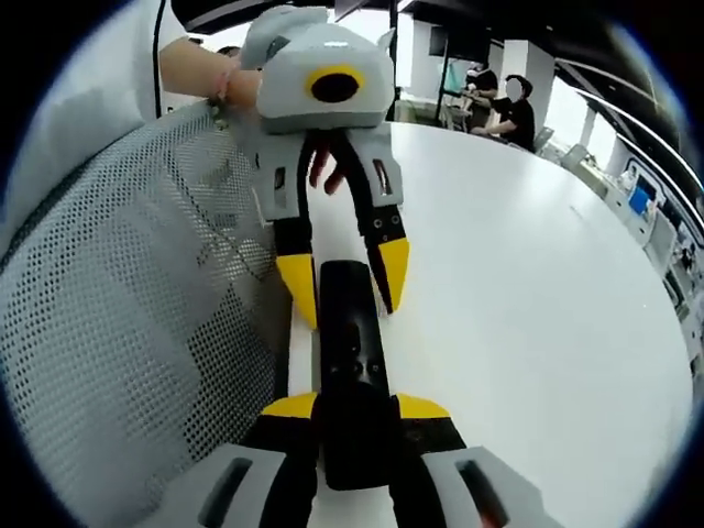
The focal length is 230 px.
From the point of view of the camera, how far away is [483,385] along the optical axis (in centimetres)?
12.4

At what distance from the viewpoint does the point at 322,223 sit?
225mm

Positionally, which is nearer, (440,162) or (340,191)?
(340,191)

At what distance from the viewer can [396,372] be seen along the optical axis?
0.439 feet

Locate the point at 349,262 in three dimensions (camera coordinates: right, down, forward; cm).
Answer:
(-0.3, -1.5, 16.3)

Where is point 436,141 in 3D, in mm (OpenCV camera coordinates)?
(203, -350, 465)

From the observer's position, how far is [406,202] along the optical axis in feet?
0.84

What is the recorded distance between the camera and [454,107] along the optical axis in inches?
57.91

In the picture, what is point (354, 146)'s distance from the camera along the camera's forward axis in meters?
0.13

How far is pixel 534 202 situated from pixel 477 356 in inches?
13.53

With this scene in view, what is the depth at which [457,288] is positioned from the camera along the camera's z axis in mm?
176

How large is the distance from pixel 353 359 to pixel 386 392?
0.081 feet

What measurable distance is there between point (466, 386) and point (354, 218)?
18.4cm

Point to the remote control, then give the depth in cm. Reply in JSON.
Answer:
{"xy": [352, 363], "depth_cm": 11.6}

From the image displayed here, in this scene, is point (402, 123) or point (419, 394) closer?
point (419, 394)

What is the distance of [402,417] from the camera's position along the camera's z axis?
79 millimetres

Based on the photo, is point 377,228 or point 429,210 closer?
point 377,228

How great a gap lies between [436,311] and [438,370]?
4.5 centimetres
